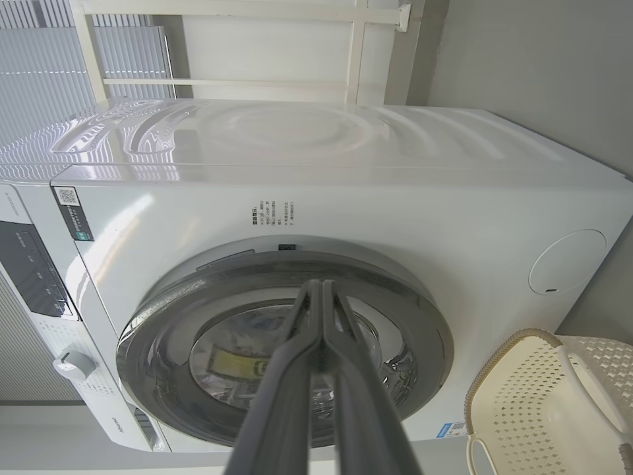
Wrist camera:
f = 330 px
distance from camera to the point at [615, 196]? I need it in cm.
36.9 cm

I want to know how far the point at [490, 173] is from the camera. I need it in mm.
372 mm

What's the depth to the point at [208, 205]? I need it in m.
0.335 m

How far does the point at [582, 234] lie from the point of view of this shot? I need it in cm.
39.8 cm

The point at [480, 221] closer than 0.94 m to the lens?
Yes

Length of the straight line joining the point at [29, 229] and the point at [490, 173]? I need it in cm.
50.8 cm

